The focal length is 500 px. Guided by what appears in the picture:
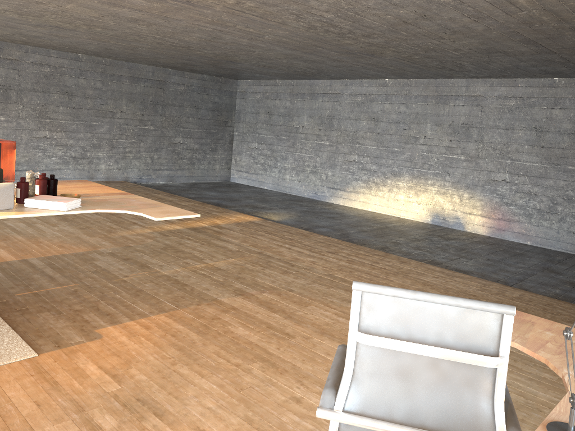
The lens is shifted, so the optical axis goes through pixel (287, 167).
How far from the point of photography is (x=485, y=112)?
8.25 metres

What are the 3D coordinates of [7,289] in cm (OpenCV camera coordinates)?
(-219, 95, 387)

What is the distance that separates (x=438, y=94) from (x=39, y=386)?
7.82 metres

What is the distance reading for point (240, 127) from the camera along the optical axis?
1255 centimetres

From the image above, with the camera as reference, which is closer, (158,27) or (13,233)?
(13,233)

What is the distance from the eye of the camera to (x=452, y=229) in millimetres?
8581

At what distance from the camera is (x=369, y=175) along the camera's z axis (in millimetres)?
9858

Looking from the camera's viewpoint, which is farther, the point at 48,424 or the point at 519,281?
the point at 519,281

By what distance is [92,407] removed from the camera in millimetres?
2423

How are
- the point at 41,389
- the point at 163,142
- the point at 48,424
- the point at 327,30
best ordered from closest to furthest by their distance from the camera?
1. the point at 48,424
2. the point at 41,389
3. the point at 327,30
4. the point at 163,142

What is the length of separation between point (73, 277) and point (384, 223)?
18.4 feet

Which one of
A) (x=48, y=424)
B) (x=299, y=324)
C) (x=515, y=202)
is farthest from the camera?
(x=515, y=202)

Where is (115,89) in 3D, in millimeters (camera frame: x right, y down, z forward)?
(-3569, -1616, 10279)

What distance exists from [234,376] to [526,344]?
1.66 metres

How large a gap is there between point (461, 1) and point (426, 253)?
12.2 feet

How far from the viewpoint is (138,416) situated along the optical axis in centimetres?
238

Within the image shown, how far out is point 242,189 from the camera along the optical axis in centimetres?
1146

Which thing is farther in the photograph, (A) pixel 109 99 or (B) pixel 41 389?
(A) pixel 109 99

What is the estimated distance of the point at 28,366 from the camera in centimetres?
275

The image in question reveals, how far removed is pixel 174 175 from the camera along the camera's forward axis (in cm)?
1156

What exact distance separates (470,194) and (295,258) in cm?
427

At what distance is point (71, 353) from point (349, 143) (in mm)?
7856

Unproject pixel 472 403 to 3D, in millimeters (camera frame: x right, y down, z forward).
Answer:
(514, 657, 1376)
